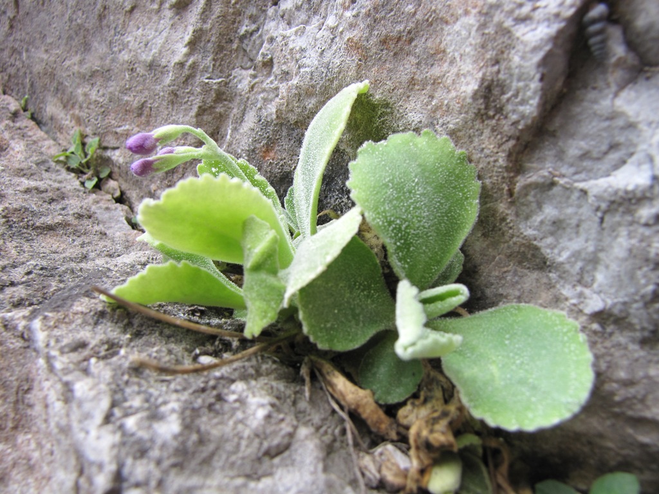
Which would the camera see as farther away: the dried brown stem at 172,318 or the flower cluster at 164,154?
the flower cluster

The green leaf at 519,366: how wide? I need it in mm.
28 mm

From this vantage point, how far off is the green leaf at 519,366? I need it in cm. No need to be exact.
14 cm

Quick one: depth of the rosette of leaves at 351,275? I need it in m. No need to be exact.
0.16 m

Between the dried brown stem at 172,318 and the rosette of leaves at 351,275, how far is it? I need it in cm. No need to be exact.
5 cm

